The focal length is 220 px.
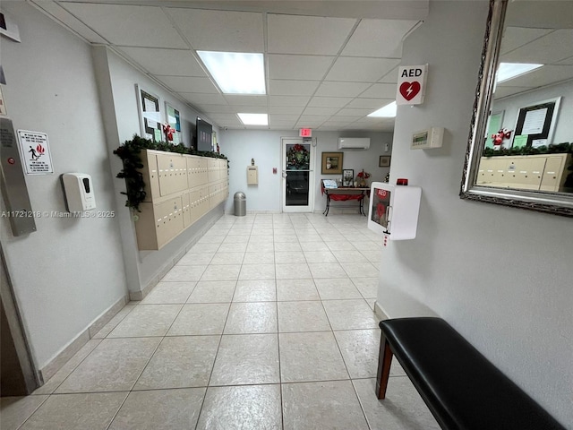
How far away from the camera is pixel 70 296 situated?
5.41ft

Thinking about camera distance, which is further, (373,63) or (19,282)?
(373,63)

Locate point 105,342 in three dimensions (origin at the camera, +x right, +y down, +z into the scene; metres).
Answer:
(-1.49, 1.05, 1.80)

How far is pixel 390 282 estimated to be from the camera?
197 centimetres

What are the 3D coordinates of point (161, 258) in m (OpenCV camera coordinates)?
(-1.62, 0.56, 2.85)

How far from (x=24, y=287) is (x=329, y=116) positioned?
4.79 metres

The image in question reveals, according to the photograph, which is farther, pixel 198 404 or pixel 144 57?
pixel 144 57

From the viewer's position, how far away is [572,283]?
0.77 m

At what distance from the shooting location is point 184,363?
1614mm

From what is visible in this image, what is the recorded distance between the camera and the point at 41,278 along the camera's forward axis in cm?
144

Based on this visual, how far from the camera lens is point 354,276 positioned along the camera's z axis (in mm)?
2918

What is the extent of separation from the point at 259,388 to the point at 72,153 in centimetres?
218

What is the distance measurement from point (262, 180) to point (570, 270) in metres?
6.04

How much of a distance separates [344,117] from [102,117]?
13.4 ft

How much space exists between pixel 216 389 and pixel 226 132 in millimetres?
5941

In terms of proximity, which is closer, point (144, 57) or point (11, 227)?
point (11, 227)

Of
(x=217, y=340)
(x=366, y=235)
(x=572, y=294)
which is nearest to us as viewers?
(x=572, y=294)

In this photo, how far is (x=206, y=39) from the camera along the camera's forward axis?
71.9 inches

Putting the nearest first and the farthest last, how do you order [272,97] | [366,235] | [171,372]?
[171,372]
[272,97]
[366,235]

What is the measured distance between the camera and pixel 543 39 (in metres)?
0.90

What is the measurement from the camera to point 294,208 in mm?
6750

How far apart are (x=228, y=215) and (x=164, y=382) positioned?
16.8 ft

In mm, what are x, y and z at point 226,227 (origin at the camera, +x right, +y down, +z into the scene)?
(-1414, 304, 5141)
